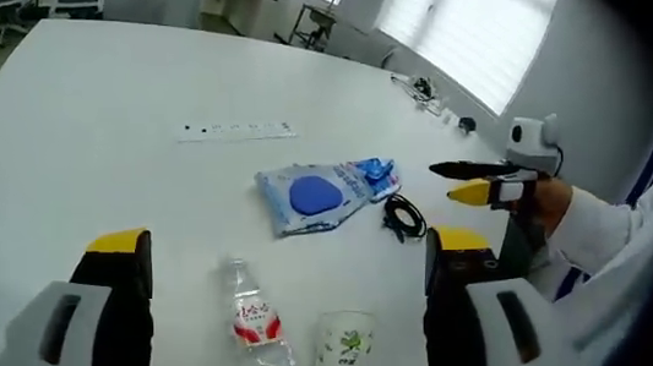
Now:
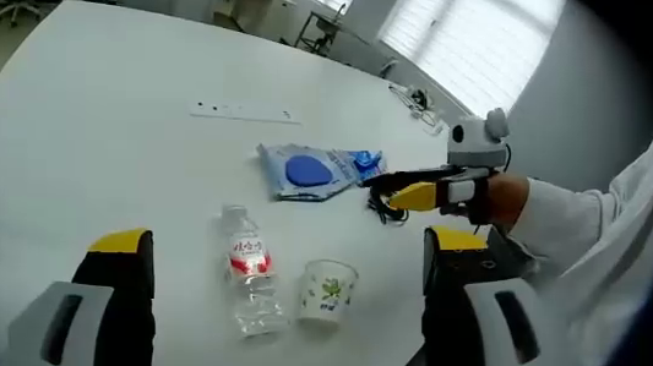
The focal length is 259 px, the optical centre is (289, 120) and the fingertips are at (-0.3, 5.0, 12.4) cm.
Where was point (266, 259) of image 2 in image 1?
[274, 322]
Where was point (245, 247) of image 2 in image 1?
[249, 312]
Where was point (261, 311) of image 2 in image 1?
out of view
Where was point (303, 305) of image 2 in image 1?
[319, 360]
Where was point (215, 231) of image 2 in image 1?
[215, 285]
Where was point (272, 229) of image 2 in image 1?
[279, 274]
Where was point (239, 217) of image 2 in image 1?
[241, 272]
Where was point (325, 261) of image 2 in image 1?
[342, 312]
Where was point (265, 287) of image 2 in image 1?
[275, 347]
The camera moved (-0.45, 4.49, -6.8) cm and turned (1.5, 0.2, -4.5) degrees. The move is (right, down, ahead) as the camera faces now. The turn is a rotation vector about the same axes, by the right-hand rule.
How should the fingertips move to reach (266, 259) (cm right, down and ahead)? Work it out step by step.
Same point in image 1: (274, 322)
Lens distortion: too large to triangulate
Estimated depth ≈ 25.9 cm
Right of the camera ≈ -2.5 cm
Down from the camera ≈ 15.5 cm
Offset = (right, down, depth) − fingertips = (-2.5, 15.5, 25.9) − (-0.3, 5.0, 12.4) = (-2.2, 10.5, 13.5) cm
Would closing now pinch that exact spot? no
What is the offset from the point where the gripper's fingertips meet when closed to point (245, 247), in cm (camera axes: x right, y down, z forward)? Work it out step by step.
Same point in image 1: (249, 312)
Lens distortion: too large to triangulate
Estimated depth ≈ 25.9 cm
Right of the camera ≈ -4.8 cm
Down from the camera ≈ 14.1 cm
Offset = (right, down, depth) − fingertips = (-4.8, 14.1, 25.9) − (-0.3, 5.0, 12.4) = (-4.5, 9.1, 13.5) cm
Would closing now pinch that exact spot? no
